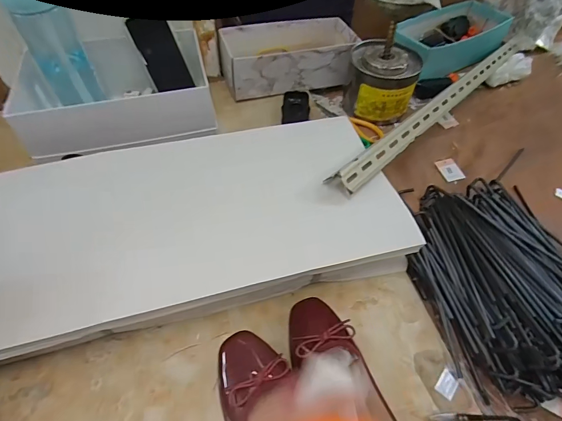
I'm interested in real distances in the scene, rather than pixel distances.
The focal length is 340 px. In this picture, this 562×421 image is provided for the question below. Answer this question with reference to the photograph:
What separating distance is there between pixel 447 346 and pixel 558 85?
2.321 feet

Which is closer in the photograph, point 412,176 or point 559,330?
point 559,330

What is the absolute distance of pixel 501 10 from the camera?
808mm

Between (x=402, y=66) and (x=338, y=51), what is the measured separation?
135 millimetres

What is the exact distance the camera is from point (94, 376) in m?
0.399

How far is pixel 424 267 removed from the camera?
1.543ft

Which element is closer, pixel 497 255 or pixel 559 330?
pixel 559 330

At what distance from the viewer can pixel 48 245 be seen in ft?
1.418

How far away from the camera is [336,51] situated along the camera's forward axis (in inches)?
27.00

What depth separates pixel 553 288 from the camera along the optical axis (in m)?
0.449

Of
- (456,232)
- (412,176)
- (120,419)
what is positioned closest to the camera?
(120,419)

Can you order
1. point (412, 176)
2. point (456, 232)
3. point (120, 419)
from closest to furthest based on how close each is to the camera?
1. point (120, 419)
2. point (456, 232)
3. point (412, 176)

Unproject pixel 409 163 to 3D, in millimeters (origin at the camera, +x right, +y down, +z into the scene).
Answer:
(240, -88, 641)

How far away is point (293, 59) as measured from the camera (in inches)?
25.78

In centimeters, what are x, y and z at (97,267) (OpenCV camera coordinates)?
(-24.2, 7.6, 45.5)

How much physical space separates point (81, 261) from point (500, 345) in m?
0.532

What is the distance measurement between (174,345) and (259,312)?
0.112 metres

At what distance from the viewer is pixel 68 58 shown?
0.571 m

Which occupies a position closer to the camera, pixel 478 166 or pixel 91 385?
pixel 91 385

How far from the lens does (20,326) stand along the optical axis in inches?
15.53

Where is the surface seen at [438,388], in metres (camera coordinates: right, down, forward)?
(0.182, 0.207, 0.399)

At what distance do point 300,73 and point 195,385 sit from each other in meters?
0.576

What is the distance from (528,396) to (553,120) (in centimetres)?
58.2
